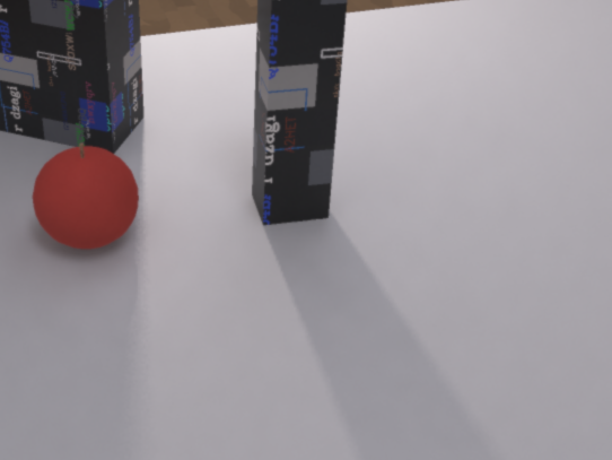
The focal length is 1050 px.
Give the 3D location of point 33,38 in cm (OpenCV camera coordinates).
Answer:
(-20.1, -14.1, 76.3)

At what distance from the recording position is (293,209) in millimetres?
741

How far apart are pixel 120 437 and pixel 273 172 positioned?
0.731 feet

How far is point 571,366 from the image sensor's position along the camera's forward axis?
0.648 m

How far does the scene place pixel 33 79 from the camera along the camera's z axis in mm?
784

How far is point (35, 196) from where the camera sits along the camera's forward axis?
0.684 meters

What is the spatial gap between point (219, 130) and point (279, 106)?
0.164 meters

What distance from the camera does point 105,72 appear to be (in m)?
0.762

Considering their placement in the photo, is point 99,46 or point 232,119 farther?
point 232,119

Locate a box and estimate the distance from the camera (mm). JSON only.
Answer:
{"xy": [298, 71], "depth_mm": 674}

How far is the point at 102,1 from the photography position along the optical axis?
2.387ft

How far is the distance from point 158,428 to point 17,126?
0.332 meters

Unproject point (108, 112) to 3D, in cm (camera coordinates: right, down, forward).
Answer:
(-14.8, -8.8, 78.2)

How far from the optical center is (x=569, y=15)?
1.045 meters

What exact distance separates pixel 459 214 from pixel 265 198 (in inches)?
5.70

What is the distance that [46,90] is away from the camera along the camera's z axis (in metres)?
0.787
